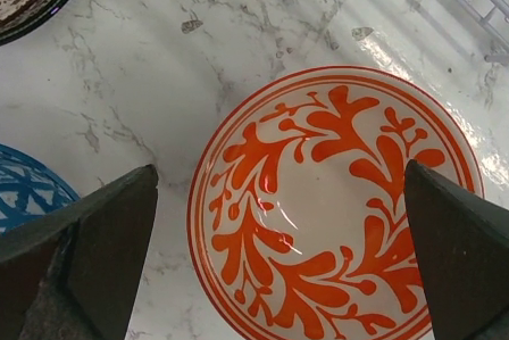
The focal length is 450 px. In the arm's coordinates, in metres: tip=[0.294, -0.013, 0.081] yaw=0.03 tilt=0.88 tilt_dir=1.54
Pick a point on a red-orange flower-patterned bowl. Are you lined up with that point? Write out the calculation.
Red-orange flower-patterned bowl: at (302, 249)
Spot straight below the gripper: (274, 160)
Offset right in the picture ≈ 0.014 m
Offset up in the picture ≈ -0.041 m
Picture right, in the arm's axes = (cos(yaw), sin(yaw)) = (cos(0.03), sin(0.03)) = (1.000, 0.030)
Picture up, in the arm's axes = (-sin(yaw), cos(yaw)) = (-0.030, 1.000)
Move = offset right × picture right + offset up × picture up = 0.014 × (1.000, 0.030) + (-0.041) × (-0.030, 1.000) = (0.015, -0.041) m
Goal = tip + move = (0.294, -0.013) + (0.015, -0.041) = (0.309, -0.054) m
Length of the move = √(0.015² + (-0.041)²) = 0.044 m
Lined up (within 0.02 m)? 0.044 ≥ 0.02, so no
